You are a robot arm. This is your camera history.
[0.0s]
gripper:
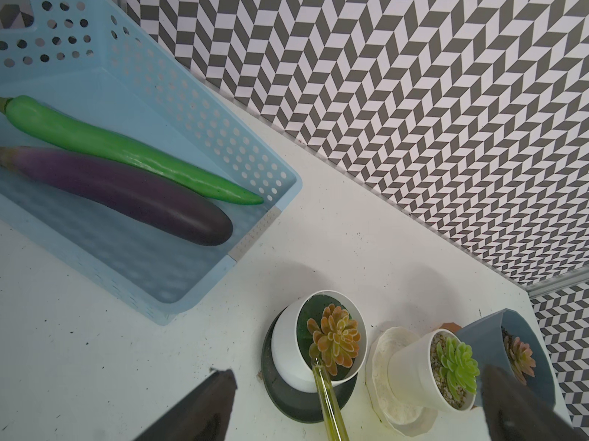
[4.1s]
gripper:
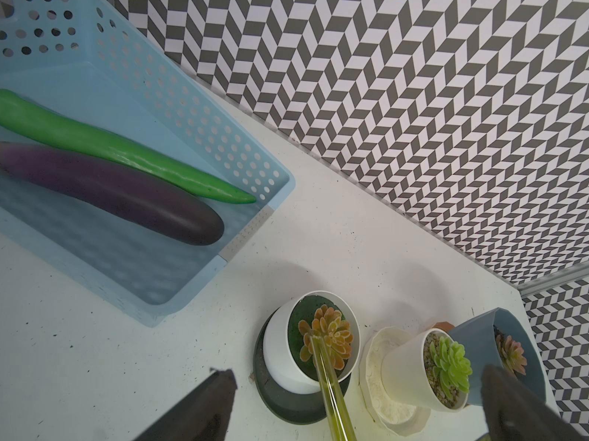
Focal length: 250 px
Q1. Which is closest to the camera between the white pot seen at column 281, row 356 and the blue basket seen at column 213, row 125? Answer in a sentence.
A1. Of the white pot seen at column 281, row 356 and the blue basket seen at column 213, row 125, nearest the camera position is the white pot.

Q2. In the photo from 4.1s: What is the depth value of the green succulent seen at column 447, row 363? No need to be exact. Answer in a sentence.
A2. Along the camera's viewing axis, the green succulent seen at column 447, row 363 is 284 mm out.

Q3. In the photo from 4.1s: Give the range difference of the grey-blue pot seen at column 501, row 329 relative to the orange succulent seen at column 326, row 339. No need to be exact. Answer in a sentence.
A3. The camera's distance to the grey-blue pot seen at column 501, row 329 is greater than its distance to the orange succulent seen at column 326, row 339 by 117 mm.

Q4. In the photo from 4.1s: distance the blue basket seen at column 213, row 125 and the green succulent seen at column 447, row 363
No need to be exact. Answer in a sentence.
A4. The green succulent seen at column 447, row 363 lies at a distance from the blue basket seen at column 213, row 125 of about 419 mm.

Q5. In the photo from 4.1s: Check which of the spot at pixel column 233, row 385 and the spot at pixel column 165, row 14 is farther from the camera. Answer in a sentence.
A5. Depth comparison of the spot at pixel column 233, row 385 and the spot at pixel column 165, row 14: the farther is the spot at pixel column 165, row 14.

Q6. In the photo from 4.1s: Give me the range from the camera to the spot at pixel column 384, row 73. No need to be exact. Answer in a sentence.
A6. The camera sees the spot at pixel column 384, row 73 at a depth of 400 mm.

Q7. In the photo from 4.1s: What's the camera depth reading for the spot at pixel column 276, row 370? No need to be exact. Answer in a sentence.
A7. From the lens, the spot at pixel column 276, row 370 is about 261 mm away.

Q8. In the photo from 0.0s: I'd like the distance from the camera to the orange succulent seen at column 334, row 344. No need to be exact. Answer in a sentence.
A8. Looking through the camera, the orange succulent seen at column 334, row 344 is about 253 mm away.

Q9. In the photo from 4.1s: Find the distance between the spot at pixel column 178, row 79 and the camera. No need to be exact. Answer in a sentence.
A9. Relative to the camera, the spot at pixel column 178, row 79 sits at a depth of 340 mm.

